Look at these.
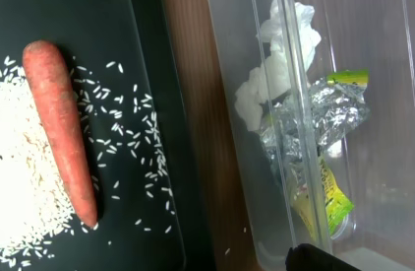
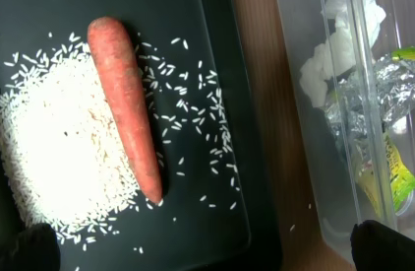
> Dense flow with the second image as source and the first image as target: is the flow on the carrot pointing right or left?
left
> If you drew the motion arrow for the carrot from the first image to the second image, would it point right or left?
right
